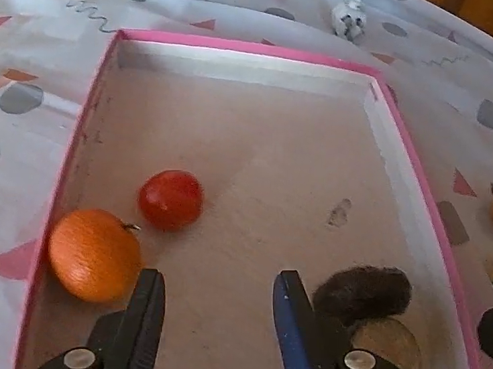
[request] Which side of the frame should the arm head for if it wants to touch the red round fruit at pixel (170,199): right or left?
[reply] left
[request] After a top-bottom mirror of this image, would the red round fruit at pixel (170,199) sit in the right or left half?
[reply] left
